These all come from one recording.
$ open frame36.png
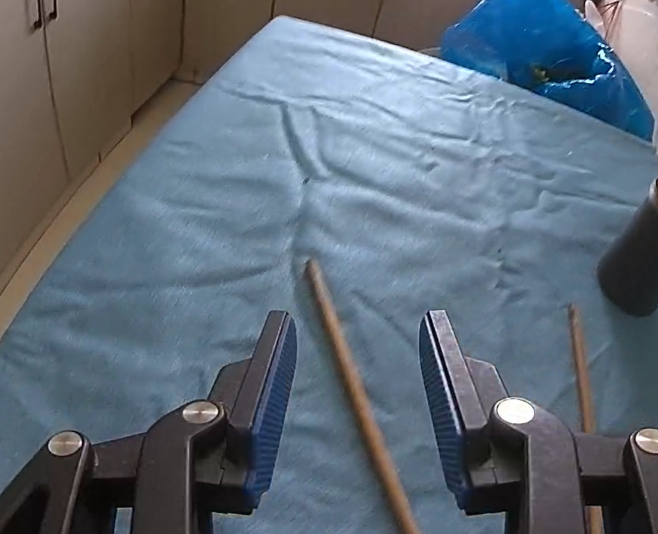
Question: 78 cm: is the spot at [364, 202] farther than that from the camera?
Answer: no

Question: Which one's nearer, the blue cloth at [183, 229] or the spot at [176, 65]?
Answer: blue cloth at [183, 229]

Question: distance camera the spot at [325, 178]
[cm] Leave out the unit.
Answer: 37.9

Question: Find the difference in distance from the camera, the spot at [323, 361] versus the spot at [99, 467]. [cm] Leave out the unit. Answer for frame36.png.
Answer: 20.0

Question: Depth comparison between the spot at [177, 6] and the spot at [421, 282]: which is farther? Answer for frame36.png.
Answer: spot at [177, 6]

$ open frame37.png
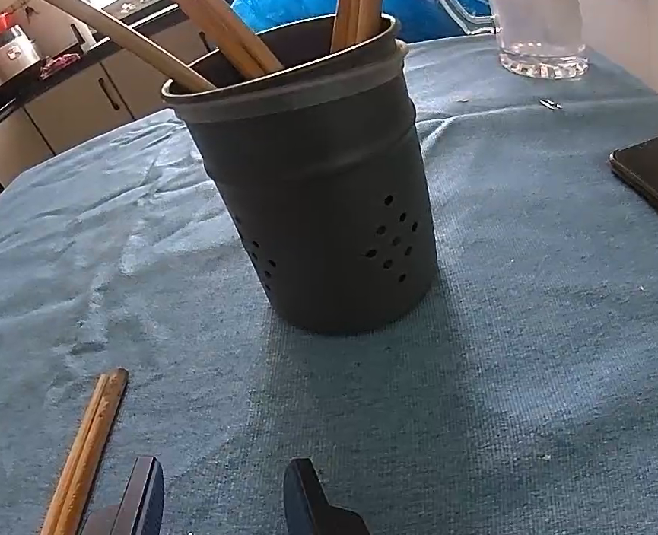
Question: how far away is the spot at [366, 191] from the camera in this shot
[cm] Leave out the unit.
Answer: 14.1

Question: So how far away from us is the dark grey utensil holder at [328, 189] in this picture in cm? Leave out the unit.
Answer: 13.7

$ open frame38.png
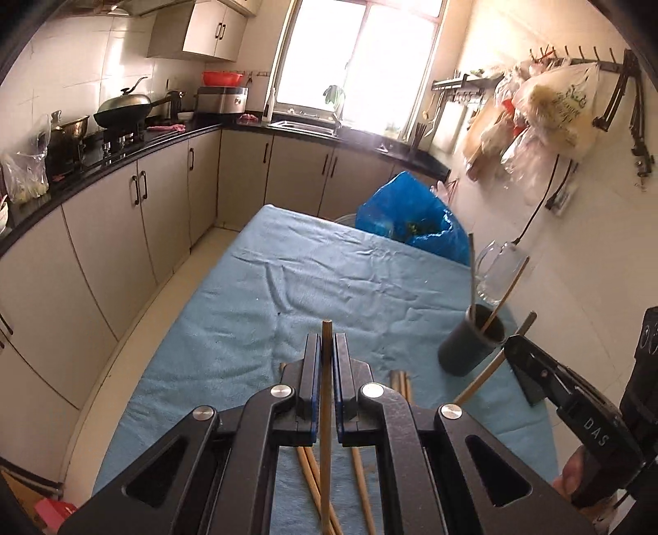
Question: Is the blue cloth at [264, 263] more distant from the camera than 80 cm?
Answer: no

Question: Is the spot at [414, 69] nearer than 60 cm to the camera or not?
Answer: no

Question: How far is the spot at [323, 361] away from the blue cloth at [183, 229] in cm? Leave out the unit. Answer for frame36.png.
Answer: 13.4

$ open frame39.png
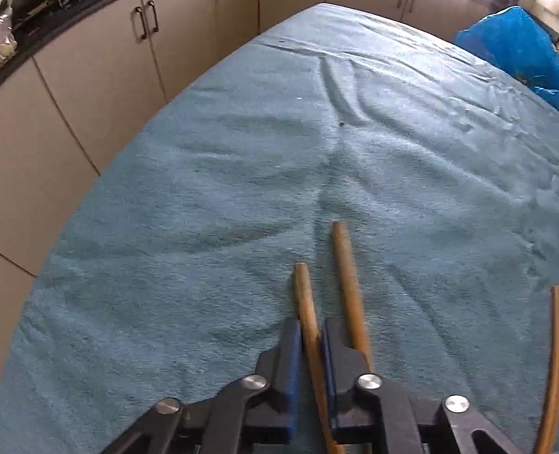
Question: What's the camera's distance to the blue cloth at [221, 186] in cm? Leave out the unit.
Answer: 16.2

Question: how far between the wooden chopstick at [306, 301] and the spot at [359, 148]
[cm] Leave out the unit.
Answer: 11.1

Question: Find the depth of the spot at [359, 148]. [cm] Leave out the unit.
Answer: 18.1

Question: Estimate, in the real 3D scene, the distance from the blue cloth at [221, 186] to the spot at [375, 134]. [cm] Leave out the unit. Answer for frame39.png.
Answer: 11.5

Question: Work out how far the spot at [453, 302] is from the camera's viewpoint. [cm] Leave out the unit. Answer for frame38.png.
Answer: 51.2

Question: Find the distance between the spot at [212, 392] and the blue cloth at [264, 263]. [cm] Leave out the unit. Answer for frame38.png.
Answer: 25.7

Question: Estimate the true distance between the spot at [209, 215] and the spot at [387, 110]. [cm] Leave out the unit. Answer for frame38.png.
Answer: 158.0

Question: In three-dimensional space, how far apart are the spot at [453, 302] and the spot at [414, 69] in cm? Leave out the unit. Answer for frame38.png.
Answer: 193.3

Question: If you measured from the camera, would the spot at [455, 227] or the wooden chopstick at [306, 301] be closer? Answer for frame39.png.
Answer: wooden chopstick at [306, 301]

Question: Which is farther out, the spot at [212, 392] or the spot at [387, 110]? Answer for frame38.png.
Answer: spot at [387, 110]

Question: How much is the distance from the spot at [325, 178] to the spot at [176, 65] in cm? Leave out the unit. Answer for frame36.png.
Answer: 158.3

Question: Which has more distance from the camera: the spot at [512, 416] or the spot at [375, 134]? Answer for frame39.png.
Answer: spot at [375, 134]

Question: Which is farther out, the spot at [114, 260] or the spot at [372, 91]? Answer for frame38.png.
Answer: spot at [372, 91]

